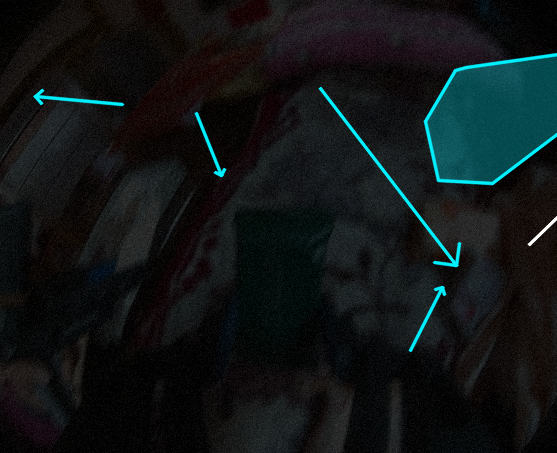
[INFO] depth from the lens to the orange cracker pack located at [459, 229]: 14.4 cm
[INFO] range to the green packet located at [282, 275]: 10.2 cm
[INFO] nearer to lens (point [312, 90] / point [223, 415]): Point [223, 415]
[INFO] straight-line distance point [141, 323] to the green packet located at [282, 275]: 27.9 cm
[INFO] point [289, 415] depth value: 14.2 cm
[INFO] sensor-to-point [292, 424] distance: 13.6 cm
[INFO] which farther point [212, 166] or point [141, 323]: Point [212, 166]
